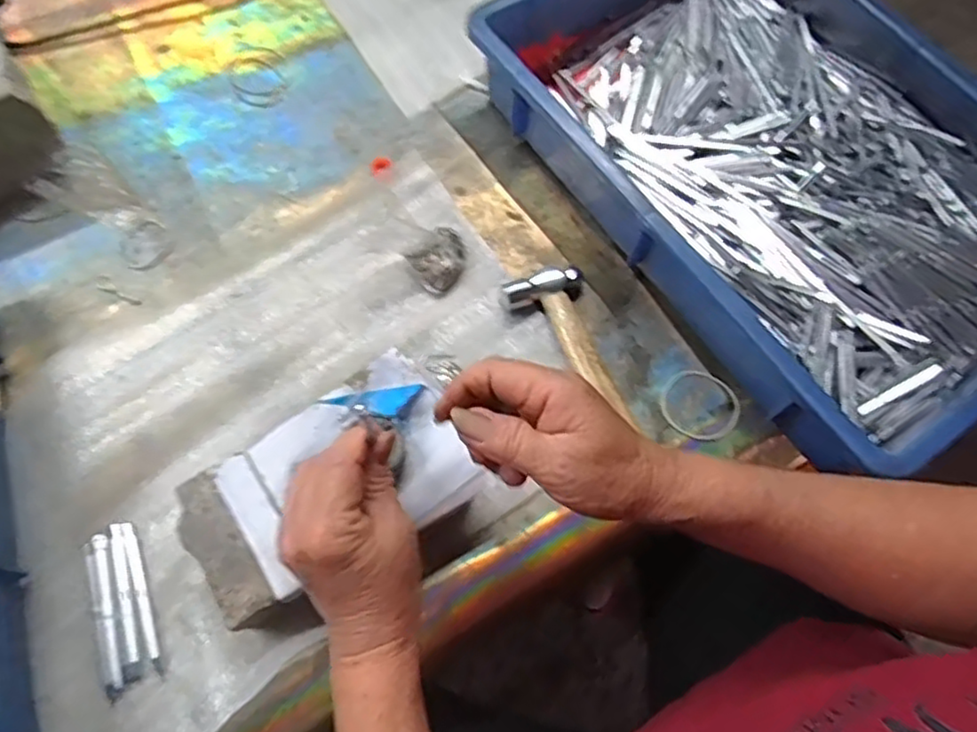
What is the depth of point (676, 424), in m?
0.48
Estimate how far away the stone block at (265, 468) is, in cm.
40.7
